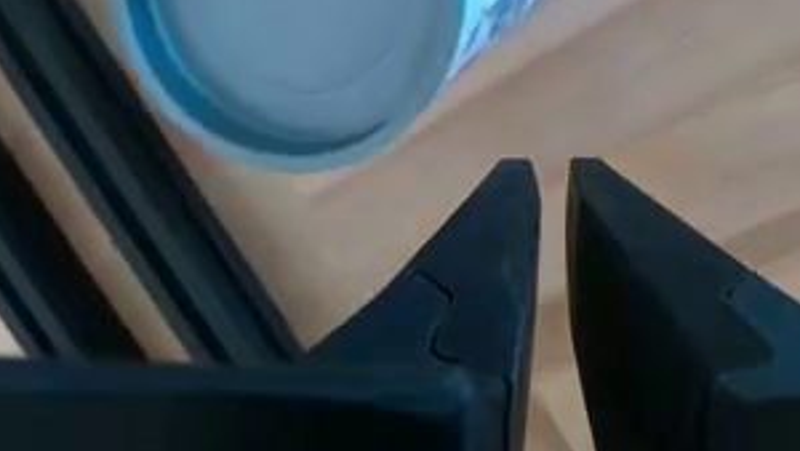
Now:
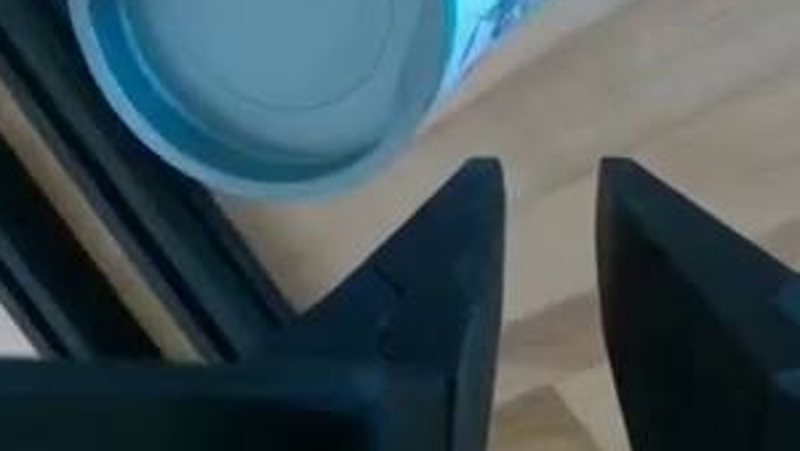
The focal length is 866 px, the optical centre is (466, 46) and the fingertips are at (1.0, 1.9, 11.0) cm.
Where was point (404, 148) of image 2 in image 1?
[411, 125]
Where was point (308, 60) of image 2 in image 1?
[324, 45]
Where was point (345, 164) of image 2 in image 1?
[354, 141]
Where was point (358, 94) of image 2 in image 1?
[369, 78]
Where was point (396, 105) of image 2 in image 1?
[405, 88]
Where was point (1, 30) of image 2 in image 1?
[7, 25]
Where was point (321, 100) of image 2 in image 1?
[333, 83]
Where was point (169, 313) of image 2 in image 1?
[158, 311]
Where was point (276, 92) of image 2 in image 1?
[291, 75]
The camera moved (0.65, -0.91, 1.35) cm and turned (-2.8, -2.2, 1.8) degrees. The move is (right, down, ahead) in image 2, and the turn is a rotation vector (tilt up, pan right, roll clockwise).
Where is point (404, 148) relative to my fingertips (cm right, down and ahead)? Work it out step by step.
Same point in image 1: (411, 125)
Lens distortion: small
Without the rotation = (411, 125) rotated by (2.8, 2.2, -1.8) degrees = (446, 84)
Shift in y = 84 − 148 = -64 px
Pixels from centre = 84 − 46 = 38 px
Depth = (focal length × move down − pixels from centre × move ahead) ÷ shift = (866 × (-0.91) − 38 × 1.35) ÷ (-64) = (-788.06 − 51.3) ÷ (-64) = -839.36 ÷ (-64) = 13.1 cm
Right of the camera = (x − centre x) × depth ÷ focal length = (404 − 466) × 13.1 ÷ 866 = -0.9 cm
Down from the camera = (y − centre y) × depth ÷ focal length = (148 − 46) × 13.1 ÷ 866 = 1.5 cm
From the fingertips = (right, down, depth) − fingertips = (-0.9, 1.5, 13.1) − (1.0, 1.9, 11.0) = (-1.9, -0.4, 2.1) cm
Would the fingertips close on that exact spot? no
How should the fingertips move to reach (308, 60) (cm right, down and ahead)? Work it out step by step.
Same point in image 1: (324, 45)
Lens distortion: small
Without the rotation = (324, 45) rotated by (2.8, 2.2, -1.8) degrees = (357, 7)
Shift in y = 7 − 60 = -53 px
Pixels from centre = 7 − 46 = -39 px
Depth = (focal length × move down − pixels from centre × move ahead) ÷ shift = (866 × (-0.91) − (-39) × 1.35) ÷ (-53) = (-788.06 − (-52.65)) ÷ (-53) = -735.41 ÷ (-53) = 13.9 cm
Right of the camera = (x − centre x) × depth ÷ focal length = (308 − 466) × 13.9 ÷ 866 = -2.5 cm
Down from the camera = (y − centre y) × depth ÷ focal length = (60 − 46) × 13.9 ÷ 866 = 0.2 cm
From the fingertips = (right, down, depth) − fingertips = (-2.5, 0.2, 13.9) − (1.0, 1.9, 11.0) = (-3.5, -1.7, 2.9) cm
Would the fingertips close on that exact spot? no
